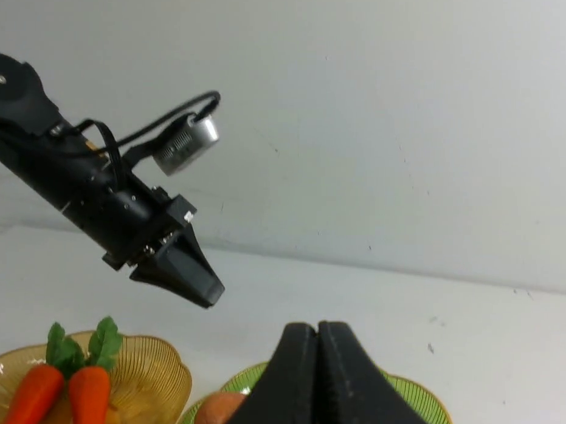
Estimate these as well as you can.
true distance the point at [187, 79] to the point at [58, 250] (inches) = 18
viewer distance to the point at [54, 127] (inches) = 16
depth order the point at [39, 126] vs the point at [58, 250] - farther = point at [58, 250]
